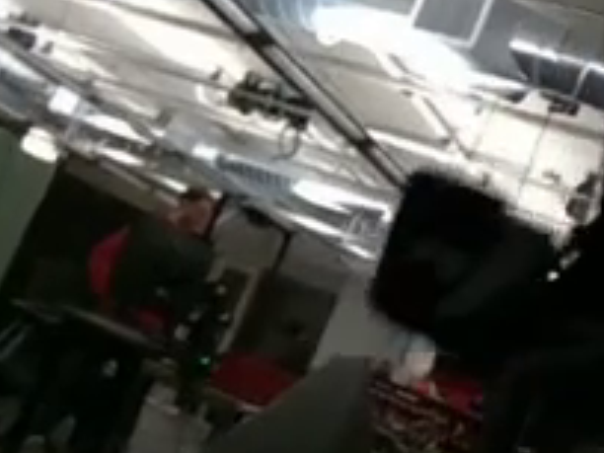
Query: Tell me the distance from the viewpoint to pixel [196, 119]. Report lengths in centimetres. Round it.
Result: About 548 cm.
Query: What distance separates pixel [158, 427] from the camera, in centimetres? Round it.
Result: About 433 cm.
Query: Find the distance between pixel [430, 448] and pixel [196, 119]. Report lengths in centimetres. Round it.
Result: About 221 cm.
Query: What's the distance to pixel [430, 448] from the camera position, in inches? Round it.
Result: About 192 in.
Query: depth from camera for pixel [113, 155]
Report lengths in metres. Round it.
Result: About 5.52 m.
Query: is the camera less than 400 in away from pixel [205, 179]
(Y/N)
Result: Y.
